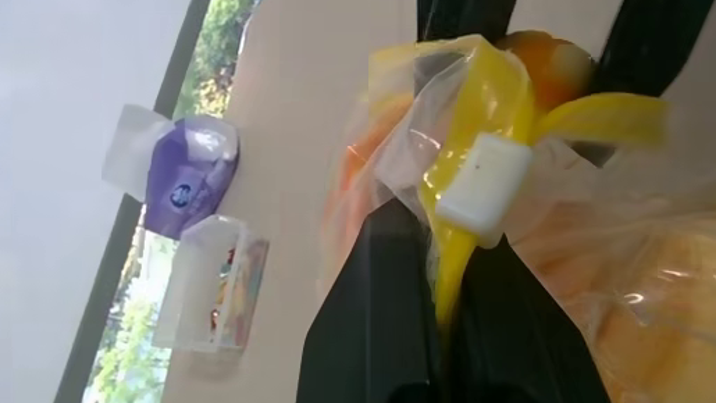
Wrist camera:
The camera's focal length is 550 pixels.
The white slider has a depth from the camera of 7cm.
